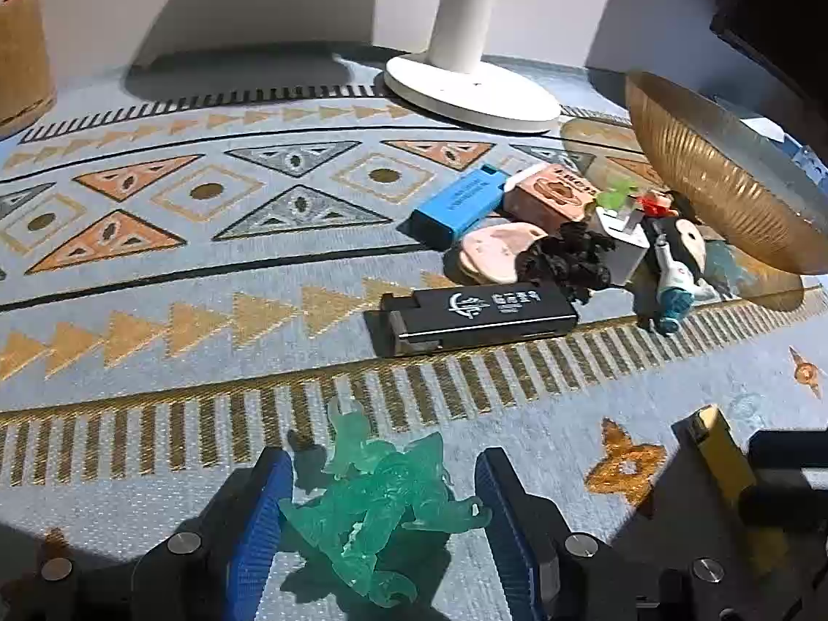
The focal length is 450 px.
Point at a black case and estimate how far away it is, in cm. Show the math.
Pixel: (477, 311)
Endpoints: (483, 286), (490, 345)
Span in the image = √((490 - 483)² + (345 - 286)²) = 59 px
Real span ≈ 2.4 cm
Depth = focal length · real span / span in the image = 450 · 2.4 / 59 = 18.3 cm
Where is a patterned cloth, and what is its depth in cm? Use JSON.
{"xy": [93, 308], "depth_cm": 15.9}
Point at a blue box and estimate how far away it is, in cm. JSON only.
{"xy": [458, 202], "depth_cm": 21.4}
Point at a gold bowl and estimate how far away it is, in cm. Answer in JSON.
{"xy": [729, 176], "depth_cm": 20.5}
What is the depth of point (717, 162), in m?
0.21
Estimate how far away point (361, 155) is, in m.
0.26
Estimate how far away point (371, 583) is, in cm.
10.5
